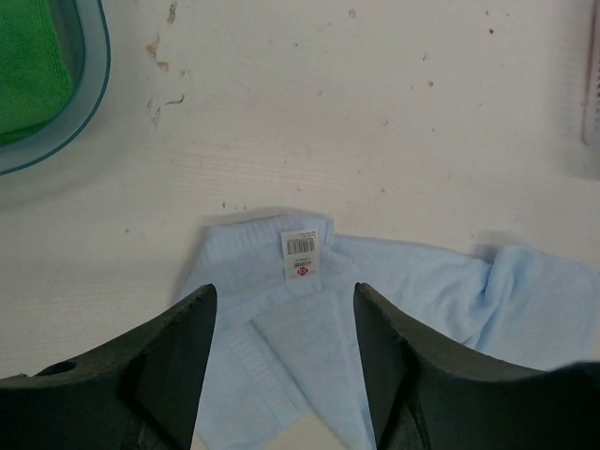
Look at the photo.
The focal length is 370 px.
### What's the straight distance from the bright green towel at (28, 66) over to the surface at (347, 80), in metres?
0.246 metres

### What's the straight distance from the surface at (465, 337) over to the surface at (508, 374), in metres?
0.404 metres

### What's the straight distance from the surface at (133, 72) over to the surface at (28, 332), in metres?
0.208 metres

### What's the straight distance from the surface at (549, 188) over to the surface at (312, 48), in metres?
0.350 metres

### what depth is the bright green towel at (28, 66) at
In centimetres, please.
Its depth is about 19.6 centimetres.

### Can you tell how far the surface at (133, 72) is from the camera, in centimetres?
Depth: 27.7 centimetres.

